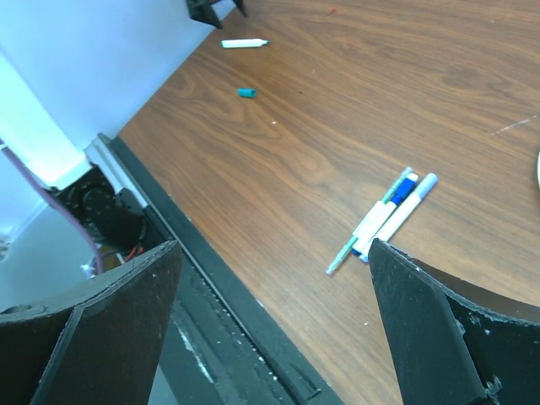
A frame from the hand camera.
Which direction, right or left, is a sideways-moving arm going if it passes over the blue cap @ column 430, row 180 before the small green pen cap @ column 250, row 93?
Left
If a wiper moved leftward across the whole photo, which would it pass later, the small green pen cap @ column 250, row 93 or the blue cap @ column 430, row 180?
The small green pen cap
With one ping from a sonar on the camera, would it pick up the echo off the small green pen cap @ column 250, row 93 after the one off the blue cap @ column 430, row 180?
Yes
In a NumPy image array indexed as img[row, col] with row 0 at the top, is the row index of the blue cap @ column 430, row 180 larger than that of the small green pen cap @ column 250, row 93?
Yes
